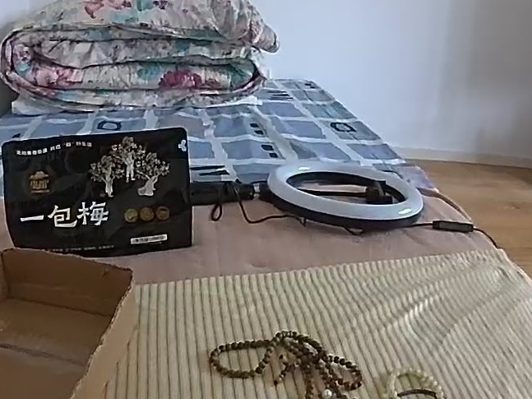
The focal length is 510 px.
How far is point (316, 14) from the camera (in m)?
1.651
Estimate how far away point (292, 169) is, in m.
0.840
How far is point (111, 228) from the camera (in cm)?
62.6
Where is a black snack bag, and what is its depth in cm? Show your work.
Location: (89, 193)
Endpoints: (4, 201), (189, 188)
Span in the image = sqrt((189 - 4)**2 + (201 - 188)**2) = 185 px
True span ~ 23.2 cm
Depth = focal length * true span / span in the image = 510 * 23.2 / 185 = 64.0 cm
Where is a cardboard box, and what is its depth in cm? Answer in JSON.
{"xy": [30, 335], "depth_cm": 48.3}
